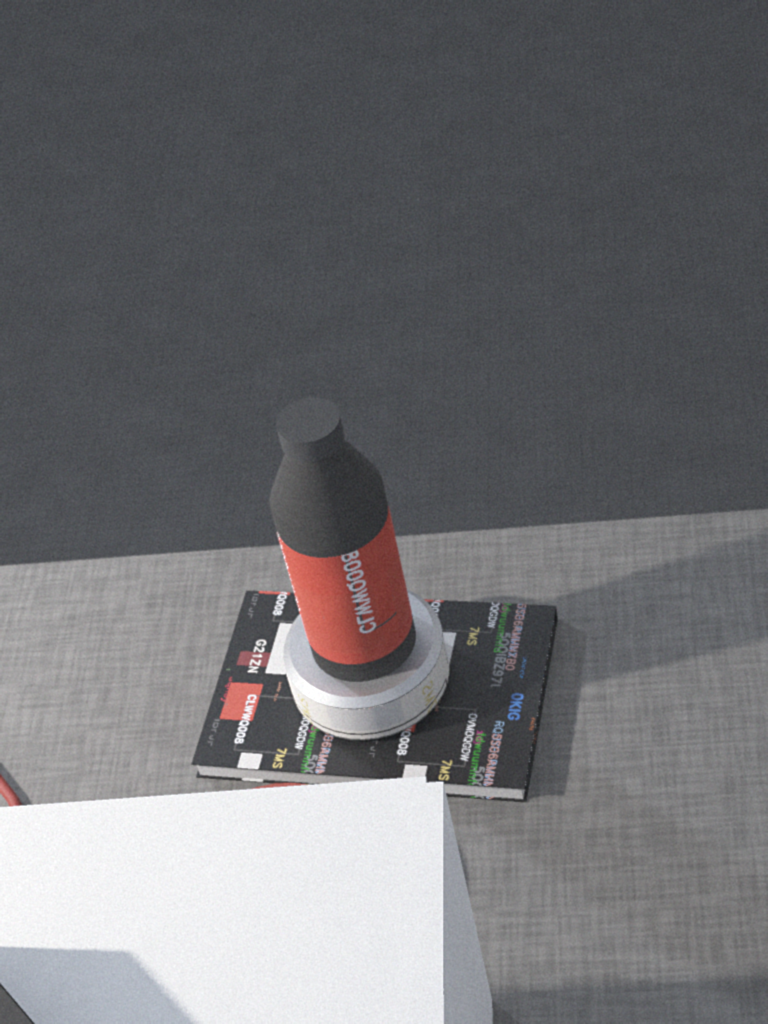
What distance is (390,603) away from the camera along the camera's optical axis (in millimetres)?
946

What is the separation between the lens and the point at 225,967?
723mm

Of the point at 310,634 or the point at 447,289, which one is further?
the point at 447,289

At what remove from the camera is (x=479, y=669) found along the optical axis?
1014mm

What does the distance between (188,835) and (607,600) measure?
357 millimetres

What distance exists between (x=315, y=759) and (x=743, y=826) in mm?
221

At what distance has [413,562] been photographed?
109.2cm

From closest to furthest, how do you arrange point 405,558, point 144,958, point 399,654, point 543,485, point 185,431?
point 144,958 → point 399,654 → point 405,558 → point 543,485 → point 185,431

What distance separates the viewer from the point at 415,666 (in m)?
0.977

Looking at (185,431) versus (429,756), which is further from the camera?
(185,431)

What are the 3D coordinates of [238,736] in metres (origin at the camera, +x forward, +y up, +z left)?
(1.008, -0.119, 0.077)

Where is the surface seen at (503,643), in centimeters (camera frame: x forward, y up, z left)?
(102.4, -7.1, -6.5)

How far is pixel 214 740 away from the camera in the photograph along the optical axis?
3.309ft

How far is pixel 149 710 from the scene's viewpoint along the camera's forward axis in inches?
41.18

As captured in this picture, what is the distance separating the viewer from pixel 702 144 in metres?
2.788

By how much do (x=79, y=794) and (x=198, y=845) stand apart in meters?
0.265

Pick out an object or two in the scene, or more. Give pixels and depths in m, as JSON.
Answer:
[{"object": "book", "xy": [441, 746], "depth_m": 0.983}]

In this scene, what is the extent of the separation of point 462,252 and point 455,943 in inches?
79.50
